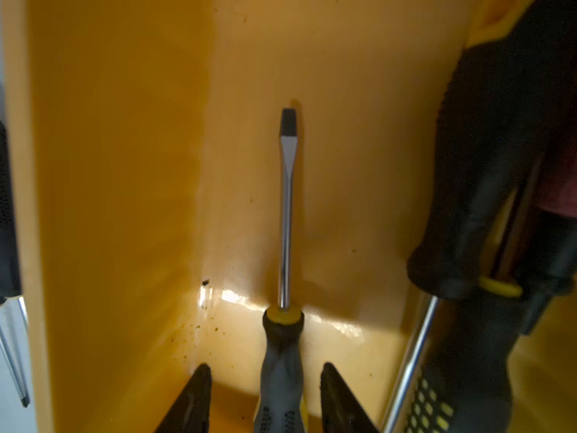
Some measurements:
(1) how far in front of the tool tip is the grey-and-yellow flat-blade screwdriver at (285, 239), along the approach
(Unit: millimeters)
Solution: About 32 mm
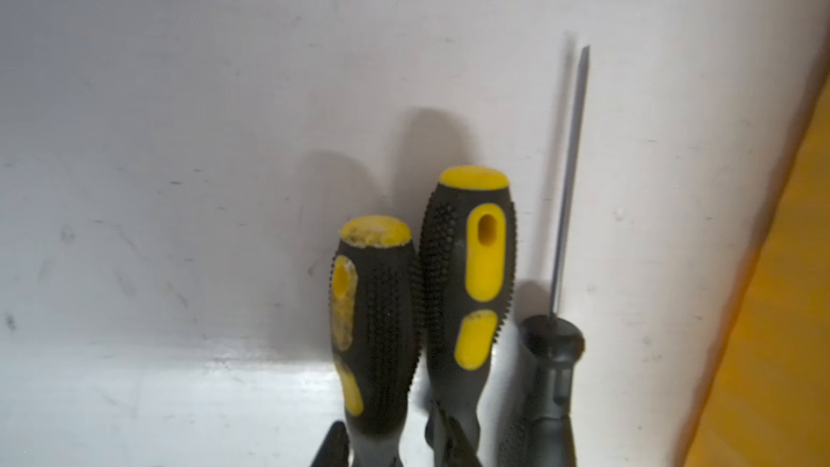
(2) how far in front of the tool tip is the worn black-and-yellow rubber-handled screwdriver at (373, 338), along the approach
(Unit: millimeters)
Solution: About 6 mm
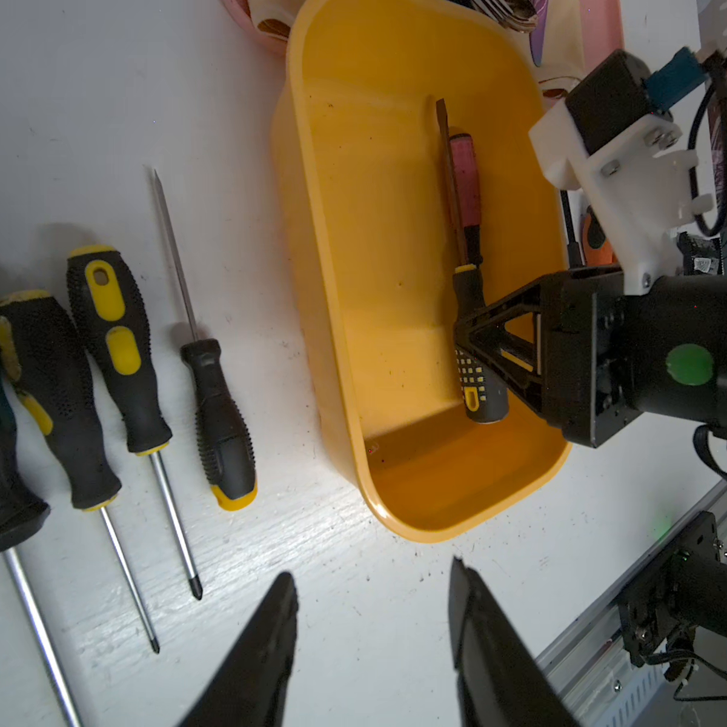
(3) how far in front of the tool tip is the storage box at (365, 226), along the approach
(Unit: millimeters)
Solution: About 192 mm
